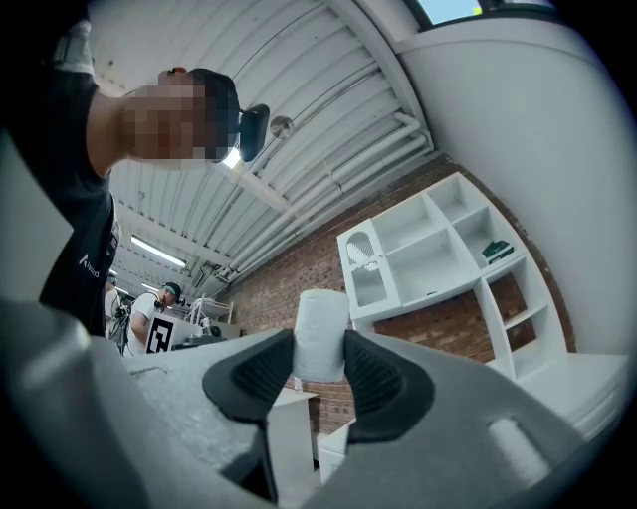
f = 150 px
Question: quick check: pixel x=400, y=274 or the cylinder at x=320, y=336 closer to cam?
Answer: The cylinder at x=320, y=336.

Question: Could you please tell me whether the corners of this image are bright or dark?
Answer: The corners are dark, with the view fading to black around the edges.

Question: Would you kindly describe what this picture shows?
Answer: A gripper with black ridged fingers holds a white cylindrical object in a room with white shelving on a brick wall, while a person wearing a cap leans in at the upper left and someone else is in the background.

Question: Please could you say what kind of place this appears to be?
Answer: It appears to be an indoor workspace with a brick wall and a white ceiling with exposed pipes.

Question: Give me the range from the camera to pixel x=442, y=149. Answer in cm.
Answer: 118.7cm.

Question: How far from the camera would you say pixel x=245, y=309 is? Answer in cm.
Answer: 248.3cm.

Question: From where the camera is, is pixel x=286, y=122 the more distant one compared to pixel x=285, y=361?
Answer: Yep.

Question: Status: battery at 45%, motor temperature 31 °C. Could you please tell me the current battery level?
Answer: The battery level is 45%.

